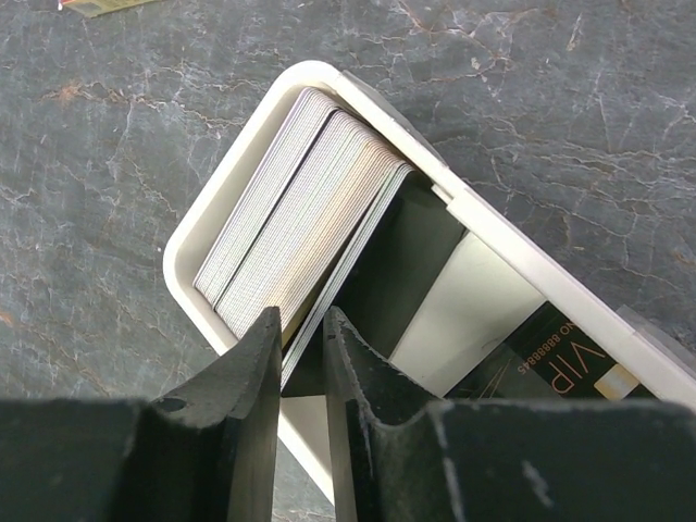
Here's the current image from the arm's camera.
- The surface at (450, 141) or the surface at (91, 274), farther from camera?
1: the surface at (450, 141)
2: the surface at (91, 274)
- 2
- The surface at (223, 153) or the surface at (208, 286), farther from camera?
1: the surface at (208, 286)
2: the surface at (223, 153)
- 2
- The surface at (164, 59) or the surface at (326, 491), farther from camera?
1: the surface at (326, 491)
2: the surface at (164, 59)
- 2
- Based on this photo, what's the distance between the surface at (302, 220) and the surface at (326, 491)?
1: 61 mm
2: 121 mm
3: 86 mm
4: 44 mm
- 3
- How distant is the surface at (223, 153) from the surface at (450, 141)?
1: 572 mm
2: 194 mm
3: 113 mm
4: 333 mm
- 3
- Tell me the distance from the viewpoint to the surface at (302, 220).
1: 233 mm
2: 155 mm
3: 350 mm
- 2
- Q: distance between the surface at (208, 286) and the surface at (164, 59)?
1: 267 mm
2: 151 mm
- 2
